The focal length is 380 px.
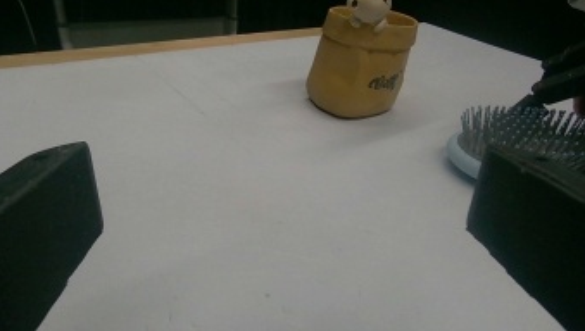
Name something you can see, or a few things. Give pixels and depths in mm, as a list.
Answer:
- pale little bear (370,0): 272 mm

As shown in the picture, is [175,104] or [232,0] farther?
[232,0]

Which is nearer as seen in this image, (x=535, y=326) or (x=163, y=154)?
(x=535, y=326)

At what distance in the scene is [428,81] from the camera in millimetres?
440

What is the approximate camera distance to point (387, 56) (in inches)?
11.99

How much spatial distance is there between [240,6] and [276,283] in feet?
7.488

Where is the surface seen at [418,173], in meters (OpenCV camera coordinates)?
(0.087, 0.006, 0.269)

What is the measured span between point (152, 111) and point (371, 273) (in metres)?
0.207

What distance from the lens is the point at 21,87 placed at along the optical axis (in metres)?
0.295

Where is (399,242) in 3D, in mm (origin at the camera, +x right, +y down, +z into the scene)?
(57, 42, 205)

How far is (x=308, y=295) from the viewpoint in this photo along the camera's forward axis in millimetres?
166

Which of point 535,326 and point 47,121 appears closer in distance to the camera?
point 535,326

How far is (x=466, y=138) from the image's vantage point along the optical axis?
0.274 m

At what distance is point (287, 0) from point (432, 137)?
7.509 feet

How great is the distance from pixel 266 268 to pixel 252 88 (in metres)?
0.219

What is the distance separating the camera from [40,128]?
0.247m

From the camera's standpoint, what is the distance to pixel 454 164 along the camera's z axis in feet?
0.937

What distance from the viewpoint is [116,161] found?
22.8 centimetres
